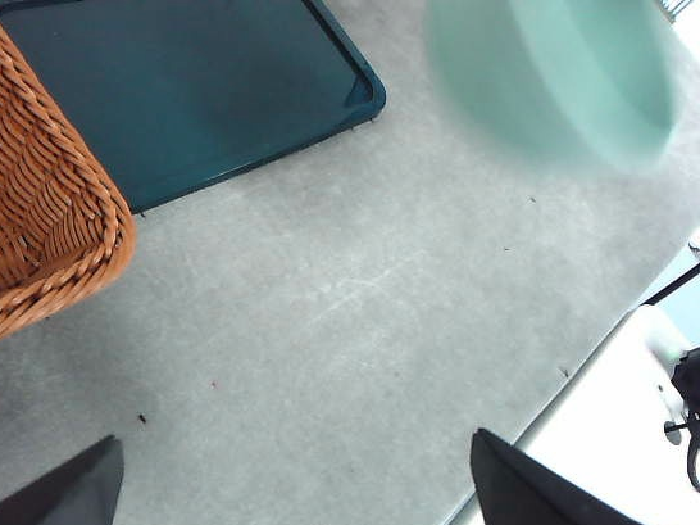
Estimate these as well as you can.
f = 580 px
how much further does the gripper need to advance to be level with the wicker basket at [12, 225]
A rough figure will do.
0.19 meters

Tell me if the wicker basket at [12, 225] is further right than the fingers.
no

